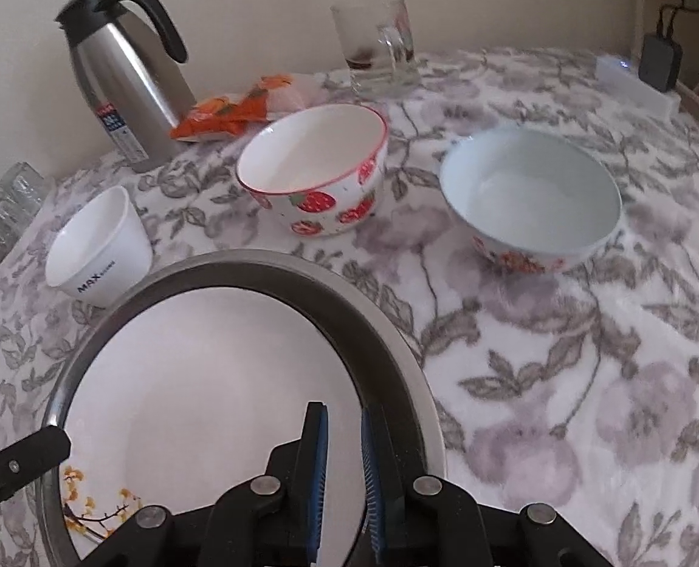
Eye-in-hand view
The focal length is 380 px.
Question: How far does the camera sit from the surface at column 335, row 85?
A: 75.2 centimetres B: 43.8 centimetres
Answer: B

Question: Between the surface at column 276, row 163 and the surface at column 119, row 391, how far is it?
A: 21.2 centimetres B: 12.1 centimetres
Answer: A

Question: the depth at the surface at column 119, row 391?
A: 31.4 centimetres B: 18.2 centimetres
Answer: B

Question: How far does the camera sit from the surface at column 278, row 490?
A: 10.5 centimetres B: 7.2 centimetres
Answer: B

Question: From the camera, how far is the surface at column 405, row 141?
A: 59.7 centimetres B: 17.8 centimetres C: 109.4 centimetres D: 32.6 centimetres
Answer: D

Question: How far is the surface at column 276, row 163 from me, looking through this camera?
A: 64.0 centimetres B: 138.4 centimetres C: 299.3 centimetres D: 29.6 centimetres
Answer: D

